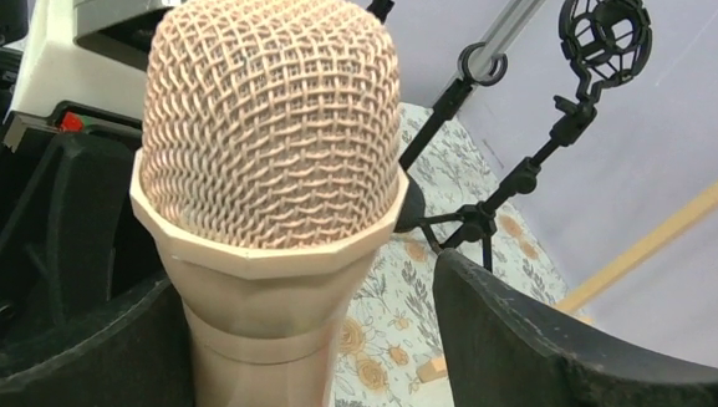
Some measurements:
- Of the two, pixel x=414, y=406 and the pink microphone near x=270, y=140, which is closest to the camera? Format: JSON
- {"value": "pink microphone near x=270, y=140"}
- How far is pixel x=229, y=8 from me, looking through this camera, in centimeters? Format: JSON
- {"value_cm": 7.8}
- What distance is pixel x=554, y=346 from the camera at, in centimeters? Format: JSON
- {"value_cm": 8.2}
